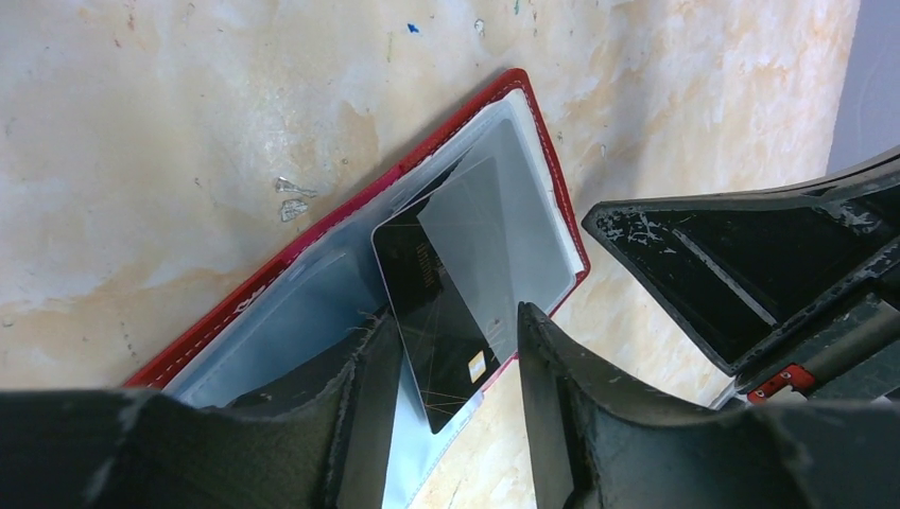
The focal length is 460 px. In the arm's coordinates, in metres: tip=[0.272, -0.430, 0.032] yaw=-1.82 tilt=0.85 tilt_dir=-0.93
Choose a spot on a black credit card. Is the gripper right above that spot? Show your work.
Black credit card: at (454, 361)
Where the gripper would land: (448, 309)
Offset right in the picture ≈ 0.004 m
Offset up in the picture ≈ -0.021 m
Picture right, in the arm's axes = (cos(yaw), sin(yaw)) = (cos(-1.82), sin(-1.82)) = (-0.247, -0.969)
Picture up, in the arm's axes = (-sin(yaw), cos(yaw)) = (0.969, -0.247)
Move = offset right × picture right + offset up × picture up = 0.004 × (-0.247, -0.969) + (-0.021) × (0.969, -0.247) = (-0.021, 0.001) m
New position = tip + move = (0.272, -0.430) + (-0.021, 0.001) = (0.251, -0.429) m
Length of the move = √((-0.021)² + 0.001²) = 0.021 m
Lined up (within 0.02 m)? 0.021 ≥ 0.02, so no
